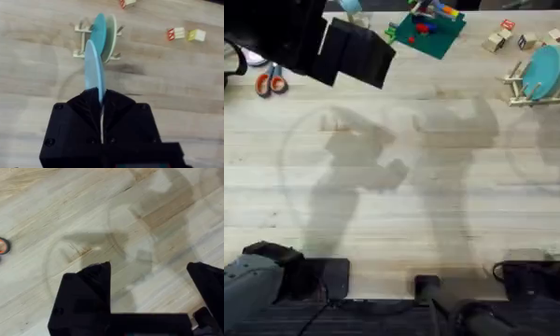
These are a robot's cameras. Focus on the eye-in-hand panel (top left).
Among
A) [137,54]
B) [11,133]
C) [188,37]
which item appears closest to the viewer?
[11,133]

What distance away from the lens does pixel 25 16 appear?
0.422 metres

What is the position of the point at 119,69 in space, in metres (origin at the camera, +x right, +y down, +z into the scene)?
(0.021, -0.040, 0.484)

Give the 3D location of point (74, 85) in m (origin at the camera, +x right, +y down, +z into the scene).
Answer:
(-0.103, 0.003, 0.454)

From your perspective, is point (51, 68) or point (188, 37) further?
point (188, 37)

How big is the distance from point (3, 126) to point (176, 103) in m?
0.482

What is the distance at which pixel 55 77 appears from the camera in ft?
1.451

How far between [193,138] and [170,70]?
0.733ft

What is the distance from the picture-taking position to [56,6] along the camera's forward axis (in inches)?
17.29

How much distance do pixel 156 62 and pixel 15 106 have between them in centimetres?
40.4

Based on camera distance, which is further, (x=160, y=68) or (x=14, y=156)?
(x=160, y=68)

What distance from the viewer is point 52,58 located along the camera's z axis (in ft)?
1.442

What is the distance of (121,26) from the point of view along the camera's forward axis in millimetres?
479

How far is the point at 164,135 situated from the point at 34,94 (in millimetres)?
390

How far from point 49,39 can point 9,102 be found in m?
0.191

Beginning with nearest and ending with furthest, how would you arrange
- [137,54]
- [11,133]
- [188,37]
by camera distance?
[11,133], [137,54], [188,37]

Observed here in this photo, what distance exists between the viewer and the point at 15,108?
0.420 metres

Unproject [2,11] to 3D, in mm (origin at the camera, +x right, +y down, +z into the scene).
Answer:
(-276, -183, 409)

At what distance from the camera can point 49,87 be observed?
17.28 inches

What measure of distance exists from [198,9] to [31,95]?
54.7 centimetres

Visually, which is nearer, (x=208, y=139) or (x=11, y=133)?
(x=11, y=133)

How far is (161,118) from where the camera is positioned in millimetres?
517

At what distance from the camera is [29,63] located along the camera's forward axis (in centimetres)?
42.6
